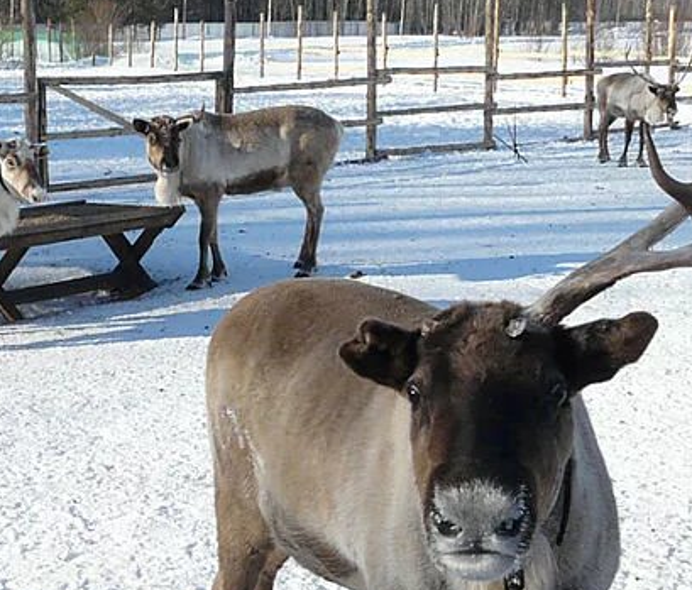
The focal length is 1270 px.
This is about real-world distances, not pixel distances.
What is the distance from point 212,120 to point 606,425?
5.82m

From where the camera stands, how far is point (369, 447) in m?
2.90

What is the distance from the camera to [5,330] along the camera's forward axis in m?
9.04

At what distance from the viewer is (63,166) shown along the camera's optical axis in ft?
57.3

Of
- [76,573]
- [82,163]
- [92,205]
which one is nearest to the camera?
[76,573]

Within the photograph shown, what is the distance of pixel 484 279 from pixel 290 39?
4215cm

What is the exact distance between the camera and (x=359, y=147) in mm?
21879

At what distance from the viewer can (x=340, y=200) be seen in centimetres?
1553

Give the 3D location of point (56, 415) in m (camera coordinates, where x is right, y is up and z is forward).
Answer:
(-1.57, -0.65, 6.78)

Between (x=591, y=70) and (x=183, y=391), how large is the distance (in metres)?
17.0

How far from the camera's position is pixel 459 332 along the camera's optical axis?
8.28 ft

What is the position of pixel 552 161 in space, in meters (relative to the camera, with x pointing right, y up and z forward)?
(3.18, 2.05, 19.95)

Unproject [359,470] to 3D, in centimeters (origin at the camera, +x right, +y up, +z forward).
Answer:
(3, -41, 290)

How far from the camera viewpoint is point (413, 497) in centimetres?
270

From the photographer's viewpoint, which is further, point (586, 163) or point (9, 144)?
point (586, 163)

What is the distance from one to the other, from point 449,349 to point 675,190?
765 mm

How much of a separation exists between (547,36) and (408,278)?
163ft

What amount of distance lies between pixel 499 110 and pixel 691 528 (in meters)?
17.1

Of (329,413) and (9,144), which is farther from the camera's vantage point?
(9,144)

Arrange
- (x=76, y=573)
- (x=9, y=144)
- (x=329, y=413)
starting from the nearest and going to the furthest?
(x=329, y=413) → (x=76, y=573) → (x=9, y=144)

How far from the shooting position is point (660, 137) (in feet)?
75.4

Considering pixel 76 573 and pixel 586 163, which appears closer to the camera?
pixel 76 573

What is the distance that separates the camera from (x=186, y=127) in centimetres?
1107
